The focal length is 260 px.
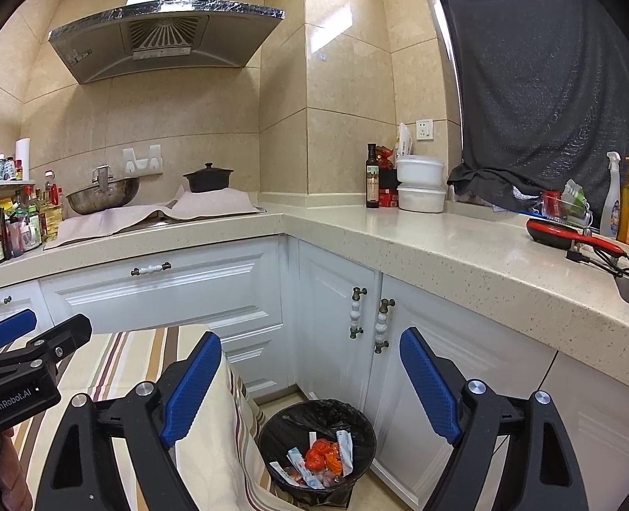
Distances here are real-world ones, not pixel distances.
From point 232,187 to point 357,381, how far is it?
1.037 m

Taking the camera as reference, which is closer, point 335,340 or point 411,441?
point 411,441

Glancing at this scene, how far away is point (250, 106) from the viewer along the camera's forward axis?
115.0 centimetres

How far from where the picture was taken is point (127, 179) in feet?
2.245

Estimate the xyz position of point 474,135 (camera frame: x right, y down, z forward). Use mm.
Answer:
(616, -469, 791)

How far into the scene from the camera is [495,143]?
0.710 metres

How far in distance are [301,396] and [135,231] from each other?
2.918 feet

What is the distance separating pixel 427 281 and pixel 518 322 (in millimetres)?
149

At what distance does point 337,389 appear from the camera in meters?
0.690

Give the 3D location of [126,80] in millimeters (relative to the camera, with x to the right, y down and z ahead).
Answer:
(-886, -847, 778)

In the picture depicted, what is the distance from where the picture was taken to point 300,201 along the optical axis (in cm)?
89.8

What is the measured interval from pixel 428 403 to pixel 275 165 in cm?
111.7

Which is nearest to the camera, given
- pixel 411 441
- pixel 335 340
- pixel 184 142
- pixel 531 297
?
pixel 531 297

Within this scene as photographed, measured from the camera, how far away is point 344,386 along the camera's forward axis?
65.1 cm

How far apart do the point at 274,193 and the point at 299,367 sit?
28.64 inches

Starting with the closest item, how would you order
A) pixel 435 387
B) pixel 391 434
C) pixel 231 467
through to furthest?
pixel 435 387 → pixel 231 467 → pixel 391 434

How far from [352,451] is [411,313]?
1.288ft

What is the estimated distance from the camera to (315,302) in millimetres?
720

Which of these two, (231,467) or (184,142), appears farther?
(184,142)

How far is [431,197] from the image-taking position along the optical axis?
2.607 feet

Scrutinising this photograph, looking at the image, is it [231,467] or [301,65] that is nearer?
[231,467]

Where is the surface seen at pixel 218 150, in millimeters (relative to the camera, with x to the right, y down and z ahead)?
(-464, -514, 1131)

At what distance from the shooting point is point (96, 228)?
0.587 metres
